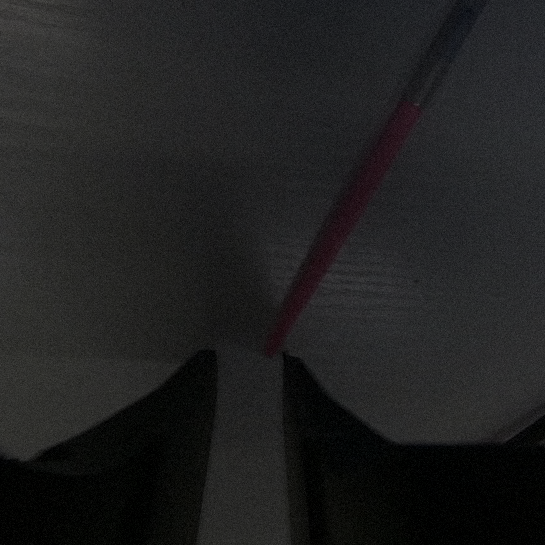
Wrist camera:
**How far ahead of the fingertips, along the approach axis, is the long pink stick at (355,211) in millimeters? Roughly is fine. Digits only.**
24

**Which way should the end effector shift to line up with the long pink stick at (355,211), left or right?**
right

